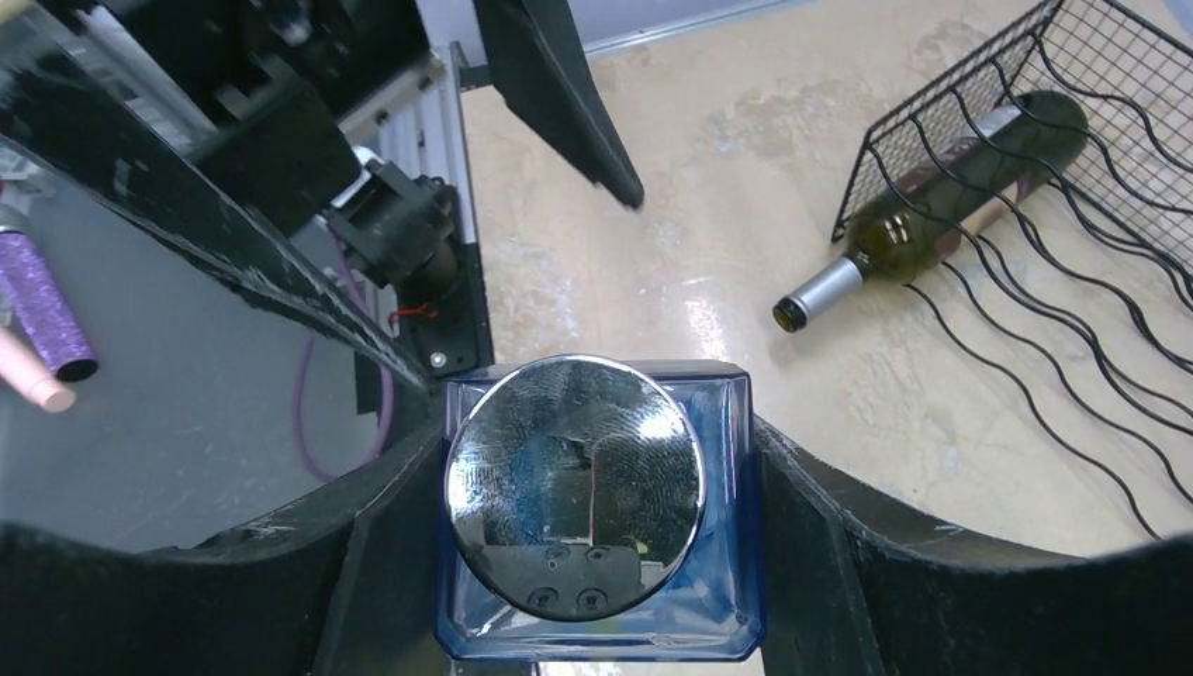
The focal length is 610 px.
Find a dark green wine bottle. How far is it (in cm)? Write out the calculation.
Position in the image: (896, 242)
Endpoints: (780, 323), (1077, 103)
Apparent size = √((1077 - 780)² + (323 - 103)²) = 370 px
True size ≈ 29.6 cm
Depth = focal length · true size / apparent size = 610 · 29.6 / 370 = 48.8 cm
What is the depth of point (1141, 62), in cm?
56.3
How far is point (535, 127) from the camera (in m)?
0.220
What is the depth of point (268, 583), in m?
0.063
